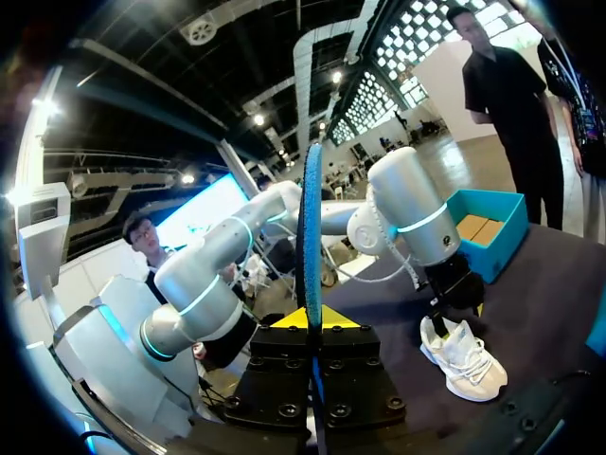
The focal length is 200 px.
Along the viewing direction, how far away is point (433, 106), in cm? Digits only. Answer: 495.5
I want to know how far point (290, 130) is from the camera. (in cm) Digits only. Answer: 715.3
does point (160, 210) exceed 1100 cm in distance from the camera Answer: nope
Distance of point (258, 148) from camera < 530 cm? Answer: nope
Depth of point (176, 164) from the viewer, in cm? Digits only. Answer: 498.6
